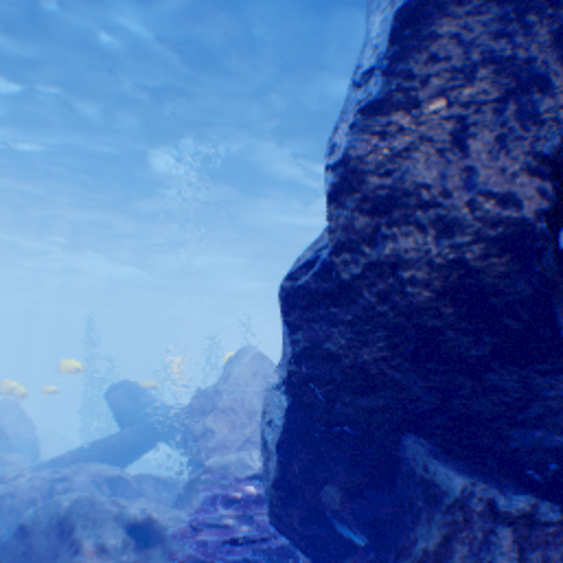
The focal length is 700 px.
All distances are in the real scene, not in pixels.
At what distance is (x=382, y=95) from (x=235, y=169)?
76.4 ft

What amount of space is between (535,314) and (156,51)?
1652 centimetres

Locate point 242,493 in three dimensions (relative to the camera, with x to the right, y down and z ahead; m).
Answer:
(-0.41, 2.26, 7.10)

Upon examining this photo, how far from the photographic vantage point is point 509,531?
388cm

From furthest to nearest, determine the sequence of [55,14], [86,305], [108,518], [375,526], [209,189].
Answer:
[86,305] > [209,189] > [55,14] > [108,518] > [375,526]

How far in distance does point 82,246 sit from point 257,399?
3190cm

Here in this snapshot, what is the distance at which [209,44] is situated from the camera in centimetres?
1824

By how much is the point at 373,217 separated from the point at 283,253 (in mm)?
36619

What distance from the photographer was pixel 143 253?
43194 mm

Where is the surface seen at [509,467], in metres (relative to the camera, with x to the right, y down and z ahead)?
(1.49, 1.23, 4.43)

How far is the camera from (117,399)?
18797mm

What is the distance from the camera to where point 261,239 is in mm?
37955

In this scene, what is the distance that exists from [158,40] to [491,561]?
1669 centimetres

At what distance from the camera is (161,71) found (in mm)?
19772

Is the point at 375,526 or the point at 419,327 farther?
the point at 375,526

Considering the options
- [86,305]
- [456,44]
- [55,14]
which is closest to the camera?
[456,44]

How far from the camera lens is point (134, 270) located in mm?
49183

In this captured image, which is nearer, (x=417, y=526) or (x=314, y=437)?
(x=417, y=526)

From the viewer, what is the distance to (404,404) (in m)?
4.55

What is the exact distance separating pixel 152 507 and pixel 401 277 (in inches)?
223

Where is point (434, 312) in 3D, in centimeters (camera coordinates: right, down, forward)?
(90, 21, 414)

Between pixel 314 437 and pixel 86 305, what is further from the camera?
pixel 86 305

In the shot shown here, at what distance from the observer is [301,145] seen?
24.4 meters
